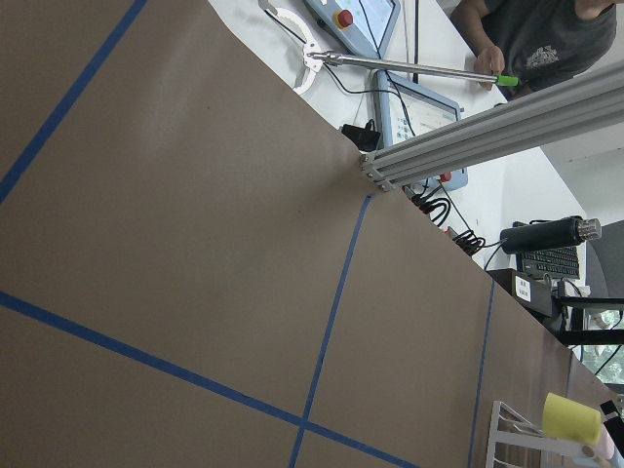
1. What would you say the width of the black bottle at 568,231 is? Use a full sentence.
Measured across, the black bottle at 568,231 comes to 2.6 inches.
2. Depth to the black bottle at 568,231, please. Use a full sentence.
The estimated depth of the black bottle at 568,231 from the camera is 42.8 inches.
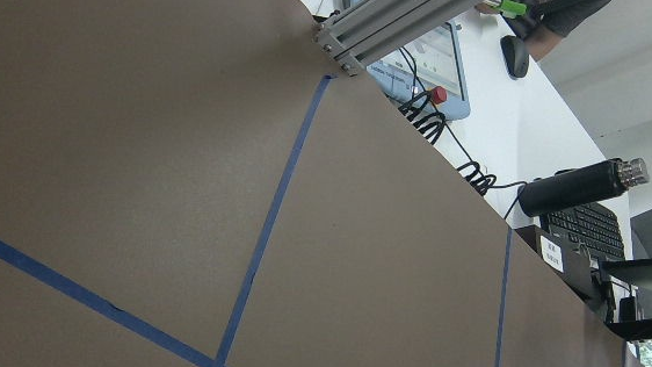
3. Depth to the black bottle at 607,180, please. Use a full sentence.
The estimated depth of the black bottle at 607,180 from the camera is 38.8 inches.
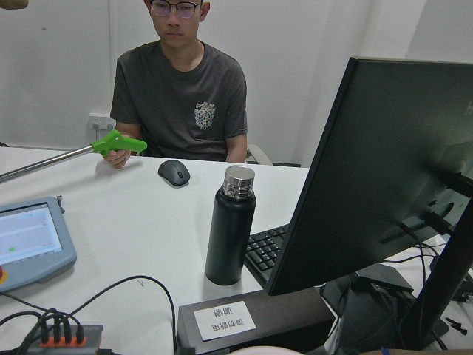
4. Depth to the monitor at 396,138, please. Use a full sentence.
The estimated depth of the monitor at 396,138 from the camera is 14.7 inches.
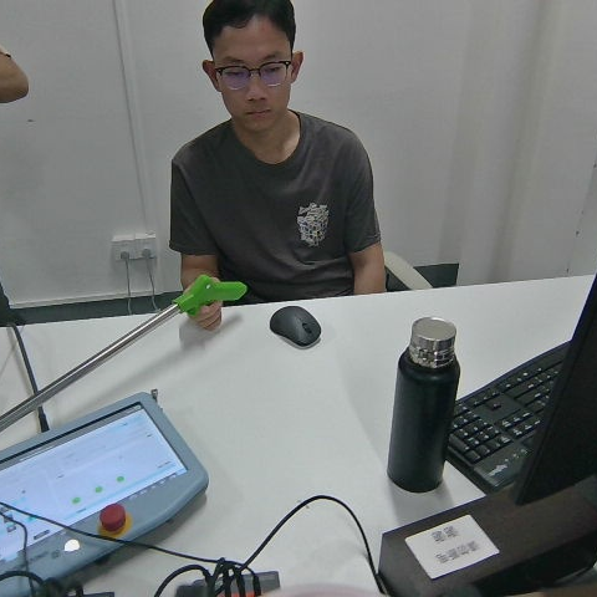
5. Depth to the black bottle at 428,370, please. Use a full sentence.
The estimated depth of the black bottle at 428,370 from the camera is 25.2 inches.
